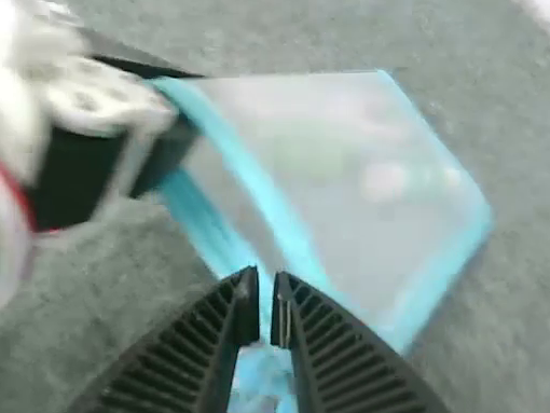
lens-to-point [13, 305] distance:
0.254 metres
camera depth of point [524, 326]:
0.296 metres
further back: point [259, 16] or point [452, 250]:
point [259, 16]
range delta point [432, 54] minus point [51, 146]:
0.246 metres
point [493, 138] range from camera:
0.346 metres
